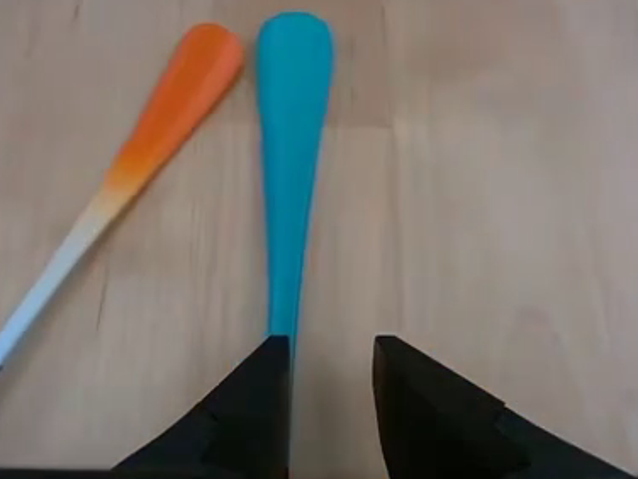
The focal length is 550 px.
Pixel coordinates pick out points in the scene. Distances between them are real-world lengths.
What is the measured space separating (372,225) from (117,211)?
5.9 cm

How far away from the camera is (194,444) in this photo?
0.061 meters

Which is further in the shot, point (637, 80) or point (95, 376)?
point (637, 80)

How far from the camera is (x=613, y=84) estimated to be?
15.0 cm

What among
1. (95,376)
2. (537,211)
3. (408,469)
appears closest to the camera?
(408,469)

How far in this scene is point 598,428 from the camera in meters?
0.119

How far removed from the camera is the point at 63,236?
0.397ft

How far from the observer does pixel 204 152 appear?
5.19 inches

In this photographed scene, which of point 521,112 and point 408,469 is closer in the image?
point 408,469

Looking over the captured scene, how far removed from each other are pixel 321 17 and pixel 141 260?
80 millimetres

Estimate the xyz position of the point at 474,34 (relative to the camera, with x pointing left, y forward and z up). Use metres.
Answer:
(-0.041, 0.151, 0.054)

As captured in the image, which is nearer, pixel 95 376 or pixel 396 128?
pixel 95 376

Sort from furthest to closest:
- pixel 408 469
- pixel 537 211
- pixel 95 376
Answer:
pixel 537 211, pixel 95 376, pixel 408 469

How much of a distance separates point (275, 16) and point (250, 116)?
31 mm

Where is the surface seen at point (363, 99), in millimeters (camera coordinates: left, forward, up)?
(-11, 141, 35)

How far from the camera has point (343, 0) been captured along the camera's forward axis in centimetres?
15.1

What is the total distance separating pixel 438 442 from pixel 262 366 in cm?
3.0

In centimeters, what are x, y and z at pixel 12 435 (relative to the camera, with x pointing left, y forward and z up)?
(6.3, 10.6, -4.0)

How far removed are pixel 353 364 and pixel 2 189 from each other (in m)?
0.090

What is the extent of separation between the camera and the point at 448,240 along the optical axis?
5.14 inches

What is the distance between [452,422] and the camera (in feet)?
0.230

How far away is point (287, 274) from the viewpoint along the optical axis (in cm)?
12.2

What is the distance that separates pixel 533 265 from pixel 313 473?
0.225 ft
